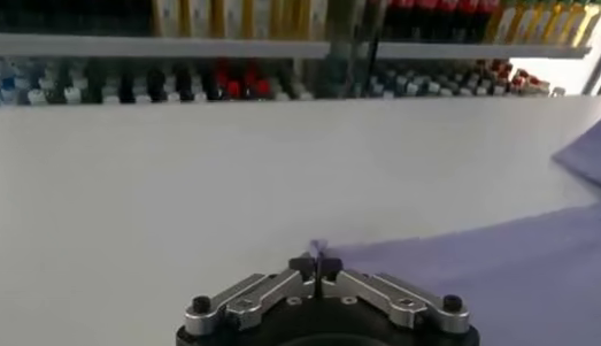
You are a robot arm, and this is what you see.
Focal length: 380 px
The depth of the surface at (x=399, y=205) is 0.32 meters.
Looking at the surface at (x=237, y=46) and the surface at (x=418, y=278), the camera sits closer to the surface at (x=418, y=278).
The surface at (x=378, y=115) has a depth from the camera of 0.46 meters.
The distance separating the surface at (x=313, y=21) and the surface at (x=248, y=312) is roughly 0.91 meters.
